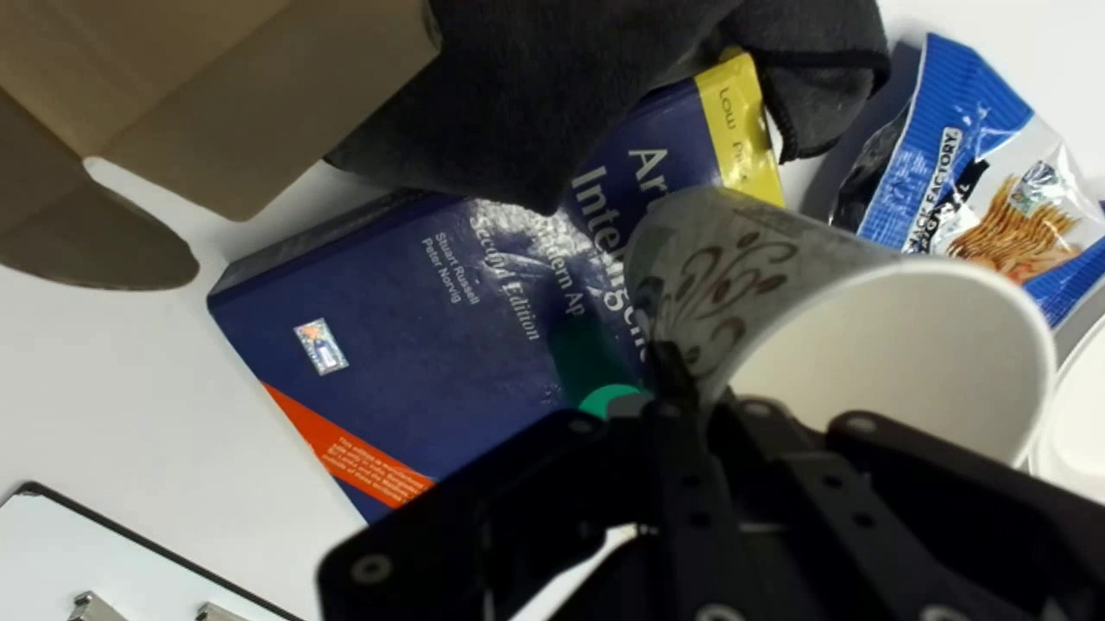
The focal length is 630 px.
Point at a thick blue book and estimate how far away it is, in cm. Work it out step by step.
Location: (389, 316)
Edge pixels: (280, 405), (766, 136)
Size in the image = √((766 − 280)² + (405 − 136)²) = 555 px
Actual size ≈ 23.7 cm
Depth = focal length × actual size / size in the image = 630 × 23.7 / 555 = 26.9 cm
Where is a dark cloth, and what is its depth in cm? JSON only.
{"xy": [489, 128], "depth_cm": 21.7}
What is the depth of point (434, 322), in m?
0.272
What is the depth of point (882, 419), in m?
0.123
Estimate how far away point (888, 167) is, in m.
0.282
